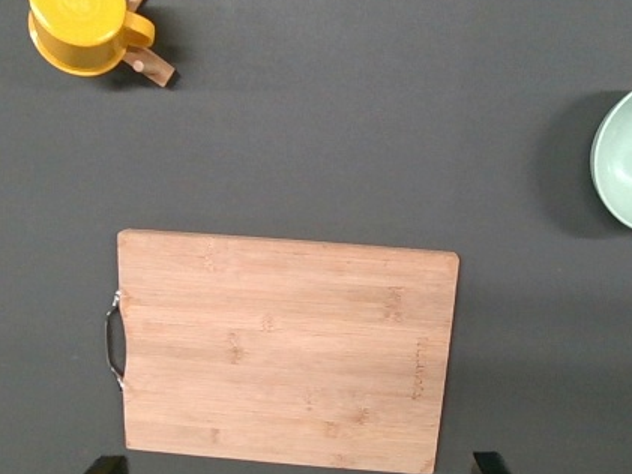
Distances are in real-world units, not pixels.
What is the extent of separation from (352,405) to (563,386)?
0.216 m

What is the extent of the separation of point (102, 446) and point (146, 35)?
428 mm

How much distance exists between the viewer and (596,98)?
521mm

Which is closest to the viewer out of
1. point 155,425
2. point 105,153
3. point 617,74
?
point 617,74

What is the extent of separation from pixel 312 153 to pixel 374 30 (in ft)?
0.400

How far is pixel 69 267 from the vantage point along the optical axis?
593 millimetres

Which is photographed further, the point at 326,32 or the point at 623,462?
the point at 623,462

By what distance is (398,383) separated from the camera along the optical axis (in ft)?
1.884

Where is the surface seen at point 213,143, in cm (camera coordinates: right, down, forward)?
(-9.6, -8.8, 55.8)

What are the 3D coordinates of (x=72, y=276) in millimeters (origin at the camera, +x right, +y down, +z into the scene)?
(-245, 41, 595)

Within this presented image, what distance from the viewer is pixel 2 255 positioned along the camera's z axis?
59.7 centimetres

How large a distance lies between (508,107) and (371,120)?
0.409 ft

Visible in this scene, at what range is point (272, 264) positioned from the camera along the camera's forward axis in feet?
1.844

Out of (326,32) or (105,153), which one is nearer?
(326,32)

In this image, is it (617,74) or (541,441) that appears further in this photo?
(541,441)

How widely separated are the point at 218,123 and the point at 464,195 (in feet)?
0.789

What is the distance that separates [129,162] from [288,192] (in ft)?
0.509

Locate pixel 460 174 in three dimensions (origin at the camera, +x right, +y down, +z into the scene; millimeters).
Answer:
(135, -58, 544)

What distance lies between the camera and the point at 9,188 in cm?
58.3

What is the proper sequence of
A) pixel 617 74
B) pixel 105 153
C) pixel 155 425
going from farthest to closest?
pixel 155 425
pixel 105 153
pixel 617 74

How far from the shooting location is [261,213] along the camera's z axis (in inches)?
22.29

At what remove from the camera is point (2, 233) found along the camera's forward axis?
0.592 meters

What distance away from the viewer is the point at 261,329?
0.575 metres
